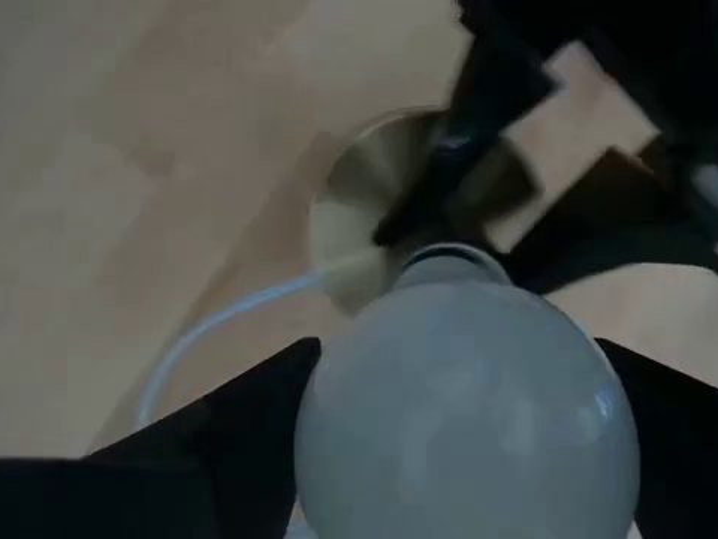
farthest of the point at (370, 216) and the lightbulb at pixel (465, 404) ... The point at (370, 216).
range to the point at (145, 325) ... 23.9 cm.
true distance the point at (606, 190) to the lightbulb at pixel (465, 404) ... 9.7 cm.
